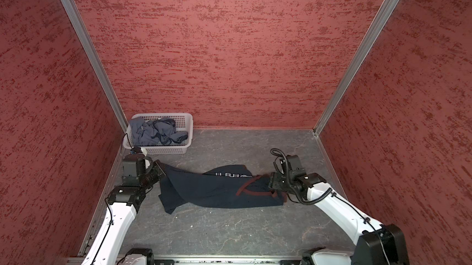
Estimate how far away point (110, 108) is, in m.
1.106
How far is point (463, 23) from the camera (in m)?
0.550
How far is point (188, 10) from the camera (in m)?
0.773
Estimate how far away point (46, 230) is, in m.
0.670
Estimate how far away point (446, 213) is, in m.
0.578
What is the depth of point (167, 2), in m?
0.754
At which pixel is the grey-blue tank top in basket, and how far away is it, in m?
(143, 131), 1.108 m
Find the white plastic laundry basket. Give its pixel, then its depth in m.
(184, 122), 1.204 m
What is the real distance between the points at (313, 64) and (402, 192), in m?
0.637
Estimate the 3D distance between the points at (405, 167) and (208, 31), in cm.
90.1
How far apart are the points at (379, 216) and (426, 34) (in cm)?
66.4
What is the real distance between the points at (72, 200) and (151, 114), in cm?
59.2
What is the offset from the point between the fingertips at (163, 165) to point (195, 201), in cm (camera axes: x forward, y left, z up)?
11.1, -11.9, -17.4
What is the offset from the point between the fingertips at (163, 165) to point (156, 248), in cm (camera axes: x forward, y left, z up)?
-0.3, 2.6, -33.6
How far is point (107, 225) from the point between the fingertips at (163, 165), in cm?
35.4
